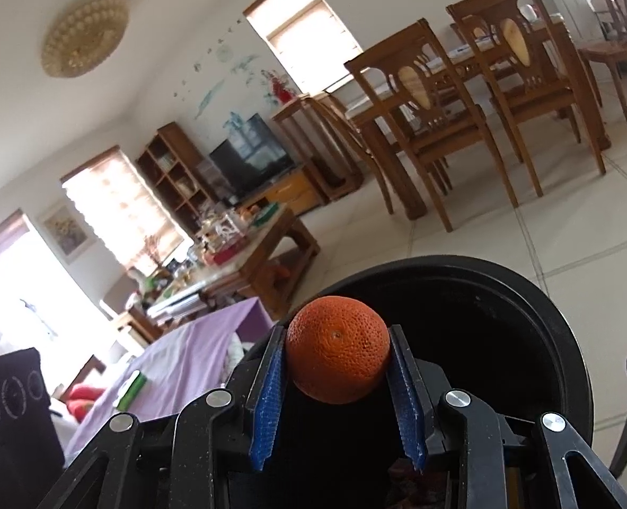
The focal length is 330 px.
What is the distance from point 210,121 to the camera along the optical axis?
163.71 inches

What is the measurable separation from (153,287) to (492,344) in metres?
3.851

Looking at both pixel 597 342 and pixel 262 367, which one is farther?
pixel 597 342

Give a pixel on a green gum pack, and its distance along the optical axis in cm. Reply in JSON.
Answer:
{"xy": [131, 390], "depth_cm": 48.0}

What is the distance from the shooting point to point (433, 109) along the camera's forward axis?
142.9 centimetres

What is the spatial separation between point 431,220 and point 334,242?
86.9 cm

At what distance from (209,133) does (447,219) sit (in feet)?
12.103

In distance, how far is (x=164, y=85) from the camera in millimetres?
4024

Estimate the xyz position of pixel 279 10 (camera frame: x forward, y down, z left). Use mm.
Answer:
(3073, -2875, 449)

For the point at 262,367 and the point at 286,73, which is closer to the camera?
the point at 262,367

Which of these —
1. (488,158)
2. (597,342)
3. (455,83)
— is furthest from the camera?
(488,158)

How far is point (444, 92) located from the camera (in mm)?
1451

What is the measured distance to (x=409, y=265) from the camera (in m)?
0.291

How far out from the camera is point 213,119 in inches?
162.79

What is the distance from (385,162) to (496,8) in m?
1.193

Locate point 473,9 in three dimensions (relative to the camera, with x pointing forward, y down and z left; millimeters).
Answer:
(999, -1071, -671)

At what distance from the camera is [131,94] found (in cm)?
394.7

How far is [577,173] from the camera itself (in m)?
1.367
